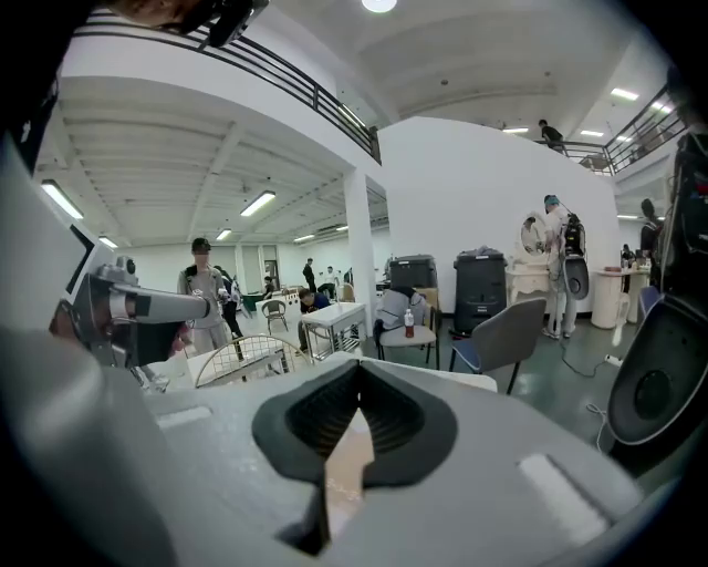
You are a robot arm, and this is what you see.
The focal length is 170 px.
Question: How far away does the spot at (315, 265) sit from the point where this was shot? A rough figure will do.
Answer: 617 cm

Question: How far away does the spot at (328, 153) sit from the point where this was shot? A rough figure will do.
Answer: 163 cm

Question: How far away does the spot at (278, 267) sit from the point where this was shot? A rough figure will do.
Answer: 507 cm

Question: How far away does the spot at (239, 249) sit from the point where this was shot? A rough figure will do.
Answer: 450 cm

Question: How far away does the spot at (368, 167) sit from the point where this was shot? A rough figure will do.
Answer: 229 cm

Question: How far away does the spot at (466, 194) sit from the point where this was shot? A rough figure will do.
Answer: 208 cm

